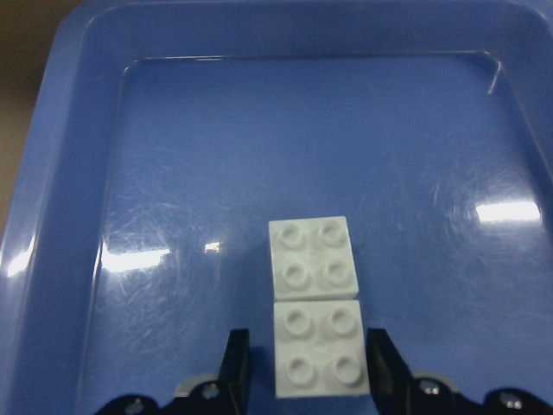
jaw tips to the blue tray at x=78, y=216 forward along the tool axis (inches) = 0.6
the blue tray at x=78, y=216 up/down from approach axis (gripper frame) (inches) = 2.1 up
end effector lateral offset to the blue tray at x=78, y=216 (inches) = 3.8 to the left
